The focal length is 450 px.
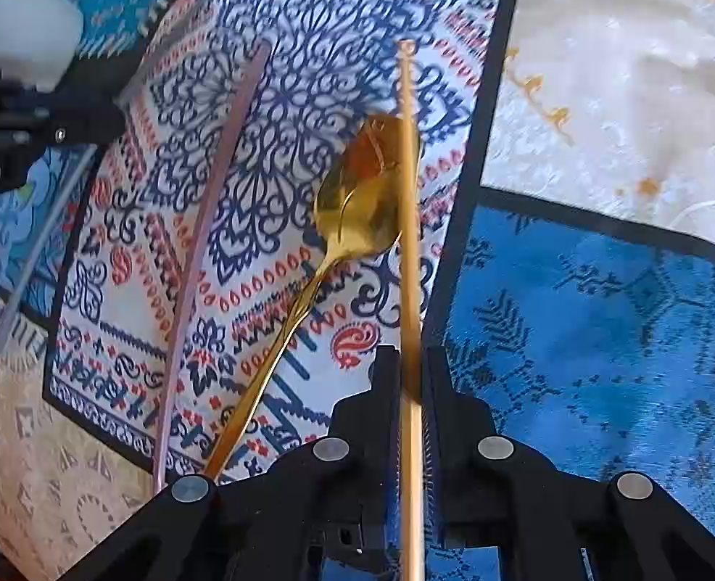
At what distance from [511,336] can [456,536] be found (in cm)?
7.9

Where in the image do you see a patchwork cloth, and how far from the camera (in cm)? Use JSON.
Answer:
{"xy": [669, 62], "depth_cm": 12.5}

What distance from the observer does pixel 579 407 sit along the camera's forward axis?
0.417 ft

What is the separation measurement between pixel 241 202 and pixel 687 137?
16.9 cm

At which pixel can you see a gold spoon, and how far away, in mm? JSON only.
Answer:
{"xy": [357, 200], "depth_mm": 141}

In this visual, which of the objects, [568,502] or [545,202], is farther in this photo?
[545,202]

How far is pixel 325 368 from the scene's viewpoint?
0.488ft

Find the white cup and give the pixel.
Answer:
(17, 19)

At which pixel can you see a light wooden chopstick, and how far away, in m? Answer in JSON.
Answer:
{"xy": [408, 207], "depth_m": 0.125}

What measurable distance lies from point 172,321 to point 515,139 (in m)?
0.144

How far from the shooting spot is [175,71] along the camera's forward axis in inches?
7.05

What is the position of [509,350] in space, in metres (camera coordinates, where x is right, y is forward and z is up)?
(0.047, 0.134, -0.020)

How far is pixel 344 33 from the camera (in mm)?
159

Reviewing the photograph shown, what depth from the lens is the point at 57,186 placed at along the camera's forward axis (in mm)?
193

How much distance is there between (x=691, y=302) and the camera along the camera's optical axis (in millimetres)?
119

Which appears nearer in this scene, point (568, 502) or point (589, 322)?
point (568, 502)

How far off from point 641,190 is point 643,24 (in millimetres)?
75

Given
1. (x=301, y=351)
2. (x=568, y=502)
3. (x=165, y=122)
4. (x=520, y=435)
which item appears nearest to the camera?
(x=568, y=502)

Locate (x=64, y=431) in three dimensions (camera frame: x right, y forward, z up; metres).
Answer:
(-0.145, 0.178, -0.072)

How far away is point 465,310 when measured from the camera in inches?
5.49

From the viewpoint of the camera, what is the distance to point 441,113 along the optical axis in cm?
14.4
